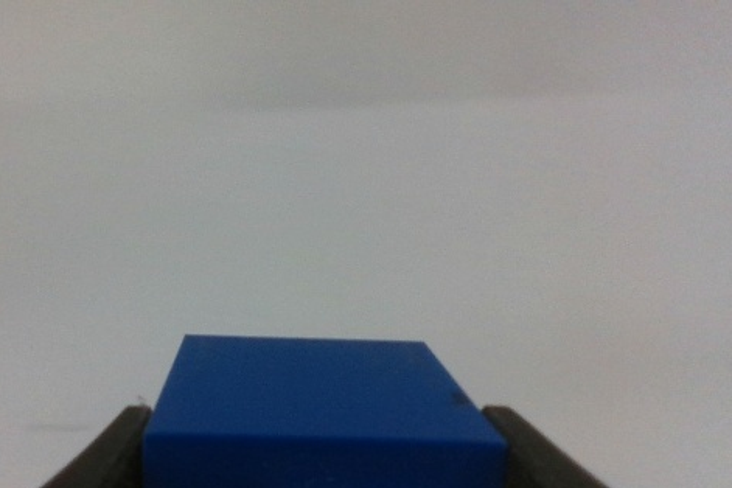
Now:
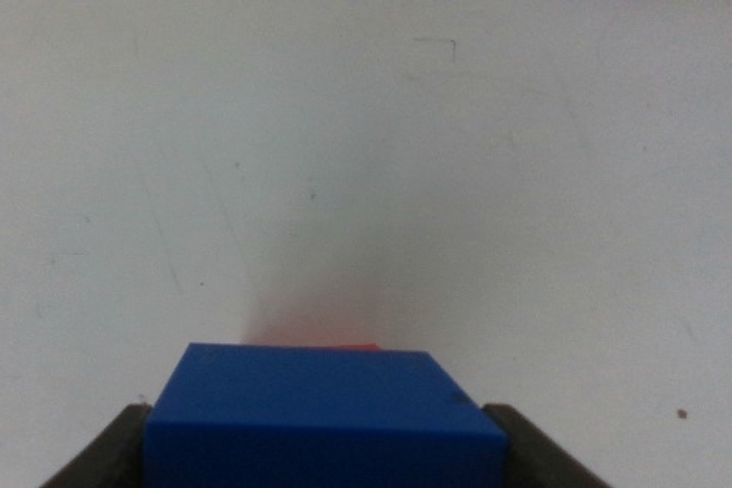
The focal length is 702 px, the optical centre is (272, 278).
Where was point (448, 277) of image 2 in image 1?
out of view
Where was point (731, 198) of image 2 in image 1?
[171, 215]
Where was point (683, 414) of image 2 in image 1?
hidden
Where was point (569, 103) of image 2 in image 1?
[18, 138]
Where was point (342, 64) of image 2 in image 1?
out of view
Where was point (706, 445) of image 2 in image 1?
hidden
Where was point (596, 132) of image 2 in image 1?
[45, 164]
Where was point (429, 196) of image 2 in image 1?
out of view
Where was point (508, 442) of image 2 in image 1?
on the gripper
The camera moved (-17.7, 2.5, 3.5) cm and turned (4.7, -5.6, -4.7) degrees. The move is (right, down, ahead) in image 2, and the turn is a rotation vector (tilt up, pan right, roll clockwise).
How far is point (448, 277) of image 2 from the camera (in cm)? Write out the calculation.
In image 1: out of view, so can't triangulate
Depth ≈ 25.7 cm
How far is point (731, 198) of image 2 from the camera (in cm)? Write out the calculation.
In image 1: (171, 215)
Lens distortion: small
Corrected for the turn = (171, 215) rotated by (-4.7, 5.6, 4.7) degrees = (244, 268)
Disparity in x = 244 − 731 = -487 px
Pixels from centre = 244 − 272 = -28 px
Depth = (focal length × move right − pixels from centre × move ahead) ÷ disparity = (702 × (-17.7) − (-28) × 3.5) ÷ (-487) = (-12425.4 − (-98)) ÷ (-487) = -12327.4 ÷ (-487) = 25.3 cm
